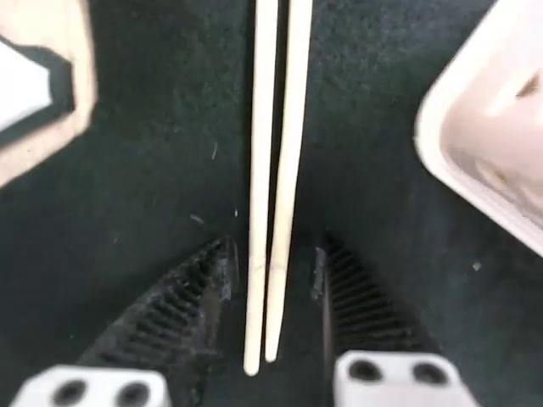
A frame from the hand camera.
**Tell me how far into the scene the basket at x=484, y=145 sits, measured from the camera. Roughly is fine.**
~10 centimetres

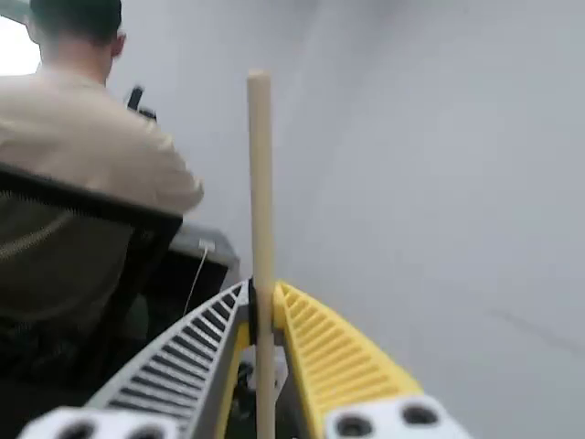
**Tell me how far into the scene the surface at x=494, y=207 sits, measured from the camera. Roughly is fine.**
~67 centimetres

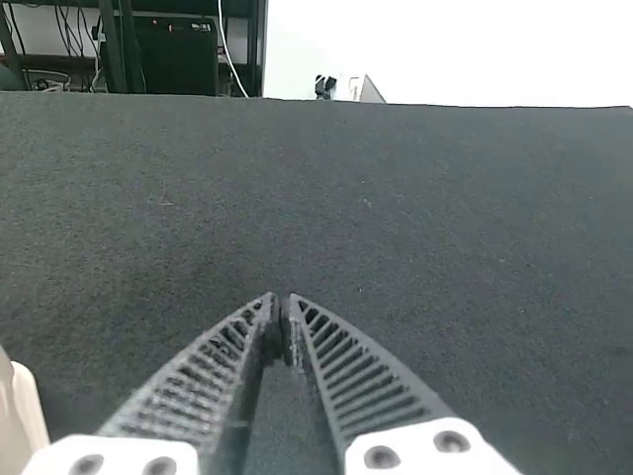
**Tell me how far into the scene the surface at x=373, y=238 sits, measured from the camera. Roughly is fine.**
~35 centimetres

